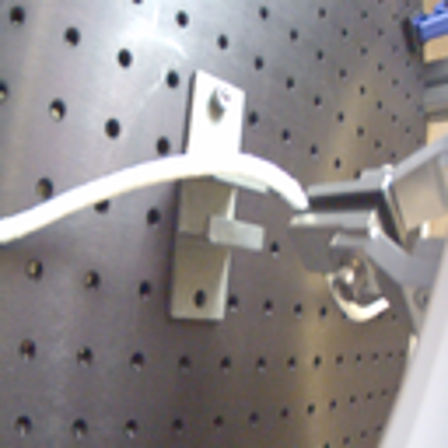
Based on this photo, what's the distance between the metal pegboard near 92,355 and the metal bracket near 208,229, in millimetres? 66 mm
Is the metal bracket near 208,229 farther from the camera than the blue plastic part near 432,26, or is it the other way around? the blue plastic part
